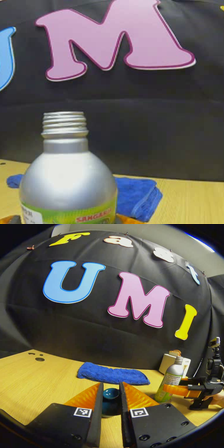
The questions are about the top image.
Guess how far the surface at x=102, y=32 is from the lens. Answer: 456 millimetres
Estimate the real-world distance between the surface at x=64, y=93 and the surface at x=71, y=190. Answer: 445 millimetres
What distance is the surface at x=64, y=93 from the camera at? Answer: 507 millimetres
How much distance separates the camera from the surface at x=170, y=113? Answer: 446 millimetres
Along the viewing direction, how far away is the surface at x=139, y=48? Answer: 444 millimetres
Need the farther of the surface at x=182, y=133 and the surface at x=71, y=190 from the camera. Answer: the surface at x=182, y=133
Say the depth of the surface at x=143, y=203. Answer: 272 millimetres
